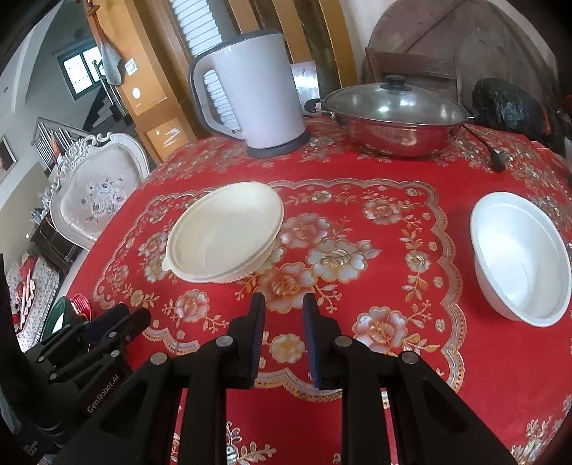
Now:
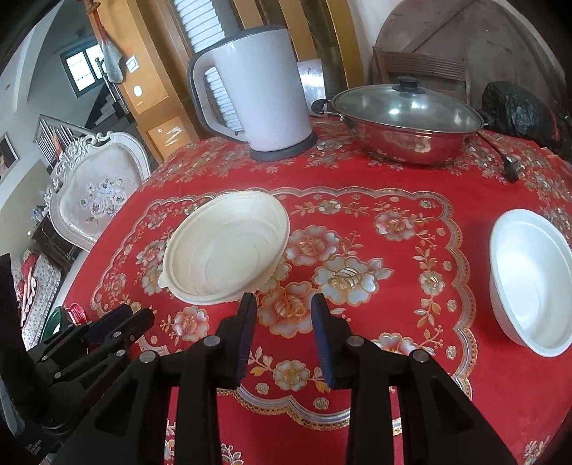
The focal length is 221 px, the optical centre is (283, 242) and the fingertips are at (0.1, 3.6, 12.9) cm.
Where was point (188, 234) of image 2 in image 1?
[188, 225]
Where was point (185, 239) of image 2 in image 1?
[186, 230]
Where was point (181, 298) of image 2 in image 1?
[183, 278]
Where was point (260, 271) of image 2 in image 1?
[257, 255]
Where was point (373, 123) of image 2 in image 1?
[363, 119]
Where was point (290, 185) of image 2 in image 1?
[285, 179]
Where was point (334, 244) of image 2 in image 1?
[325, 229]
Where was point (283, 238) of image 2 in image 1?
[278, 225]
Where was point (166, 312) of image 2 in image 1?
[168, 297]
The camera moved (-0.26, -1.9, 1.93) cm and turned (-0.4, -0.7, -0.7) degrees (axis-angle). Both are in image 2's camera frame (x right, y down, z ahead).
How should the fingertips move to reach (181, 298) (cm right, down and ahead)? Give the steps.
In image 1: (183, 278)
Lens distortion: too large to triangulate
Estimated depth ≈ 18.3 cm
Right of the camera ≈ -9.4 cm
Down from the camera ≈ 5.1 cm
From the fingertips = (right, down, depth) - fingertips = (-9.4, 5.1, 18.3) - (0.1, 3.6, 12.9) = (-9.5, 1.5, 5.4) cm
Between the fingers? no
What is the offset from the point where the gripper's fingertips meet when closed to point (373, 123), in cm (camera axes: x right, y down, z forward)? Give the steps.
In image 1: (363, 119)
Lens distortion: too large to triangulate
Estimated depth ≈ 24.0 cm
Right of the camera ≈ 11.7 cm
Down from the camera ≈ -15.5 cm
From the fingertips = (right, down, depth) - fingertips = (11.7, -15.5, 24.0) - (0.1, 3.6, 12.9) = (11.6, -19.1, 11.1) cm
Between the fingers? no
